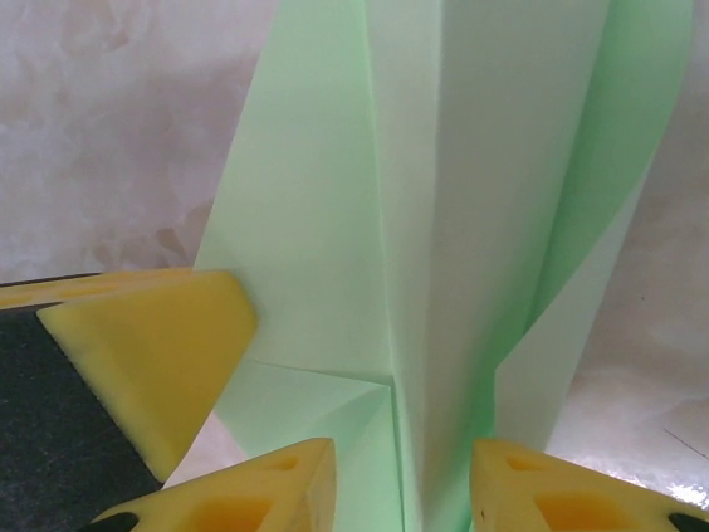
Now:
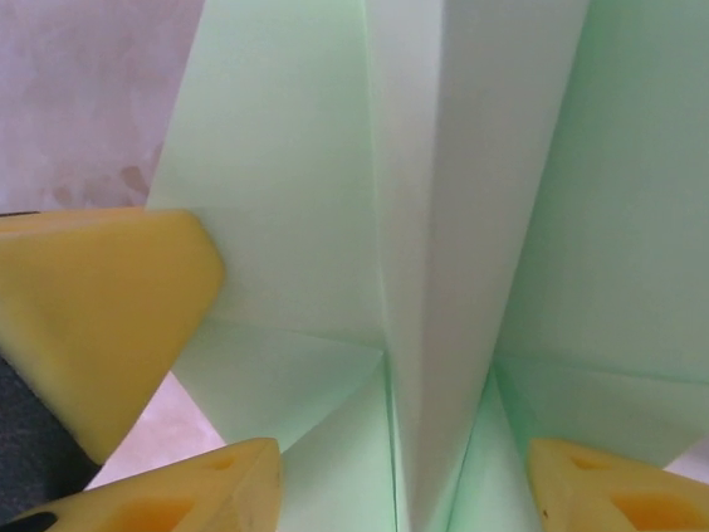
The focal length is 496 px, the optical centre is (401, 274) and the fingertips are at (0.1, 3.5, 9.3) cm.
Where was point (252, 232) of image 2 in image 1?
[278, 287]
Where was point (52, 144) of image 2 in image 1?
[95, 210]
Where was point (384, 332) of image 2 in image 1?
[391, 371]
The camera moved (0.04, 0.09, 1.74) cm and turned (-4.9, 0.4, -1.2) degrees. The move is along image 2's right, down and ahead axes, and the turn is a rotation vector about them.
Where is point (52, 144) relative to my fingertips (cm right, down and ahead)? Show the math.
In image 1: (95, 210)
Lens distortion: small
Corrected for the turn = (95, 210) rotated by (4.9, -0.4, 1.2) degrees = (87, 159)
Disparity in x = 87 − 52 = 35 px
Pixels from centre = 87 − 401 = -314 px
Depth = (focal length × move right − pixels from centre × move ahead) / disparity = (496 × 0.04 − (-314) × 1.74) / 35 = (19.84 − (-546.36)) / 35 = 566.2 / 35 = 16.2 cm
Right of the camera ≈ -11.6 cm
Down from the camera ≈ -4.3 cm
From the fingertips = (right, down, depth) − fingertips = (-11.6, -4.3, 16.2) − (0.1, 3.5, 9.3) = (-11.7, -7.8, 6.9) cm
Between the fingers? no
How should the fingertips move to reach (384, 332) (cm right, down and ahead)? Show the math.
In image 1: (391, 371)
Lens distortion: small
Corrected for the turn = (391, 371) rotated by (4.9, -0.4, 1.2) degrees = (386, 327)
Disparity in y = 327 − 332 = -5 px, too small to triangulate
Depth ≈ 9.6 cm
Right of the camera = (x − centre x) × depth / focal length = (384 − 401) × 9.6 / 496 = -0.3 cm
Down from the camera = (y − centre y) × depth / focal length = (332 − 274) × 9.6 / 496 = 1.1 cm
From the fingertips = (right, down, depth) − fingertips = (-0.3, 1.1, 9.6) − (0.1, 3.5, 9.3) = (-0.4, -2.4, 0.3) cm
Between the fingers? no
